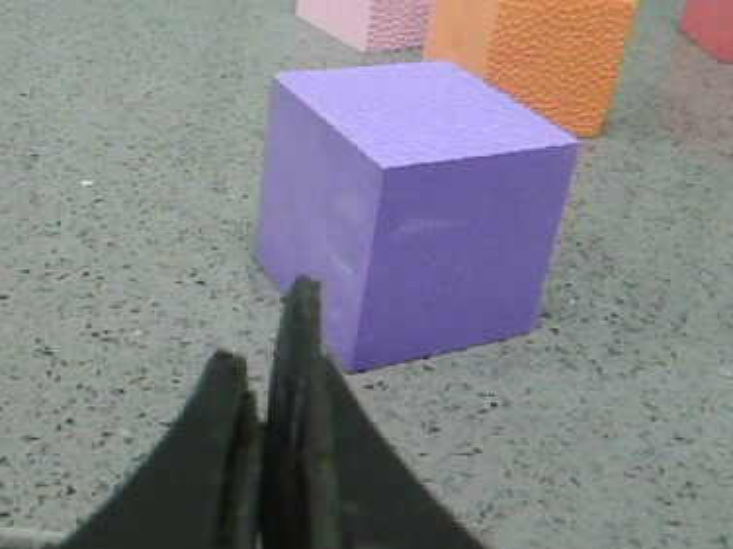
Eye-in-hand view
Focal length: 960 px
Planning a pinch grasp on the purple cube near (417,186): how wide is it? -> Approx. 8.2 centimeters.
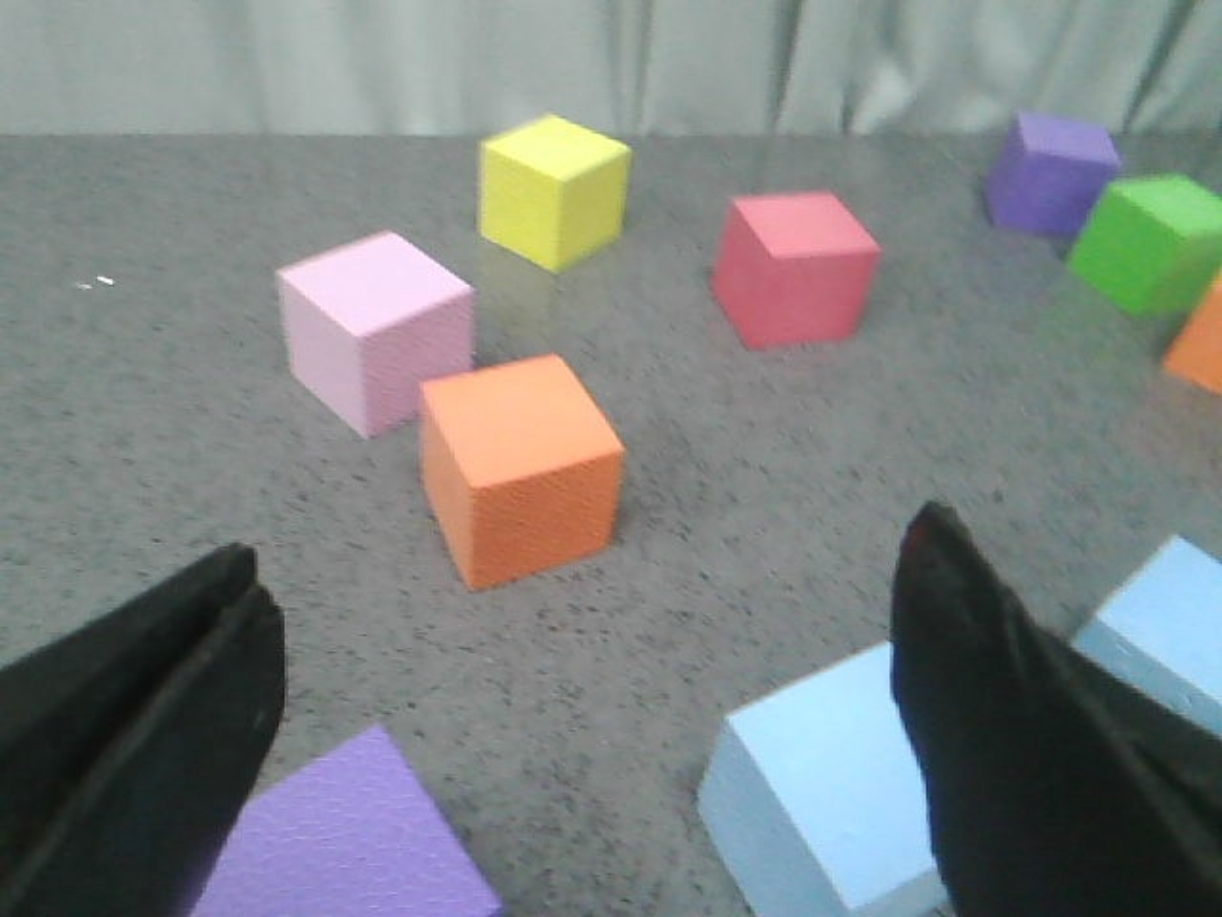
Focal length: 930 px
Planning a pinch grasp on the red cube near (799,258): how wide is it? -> Approx. 9.1 centimeters.
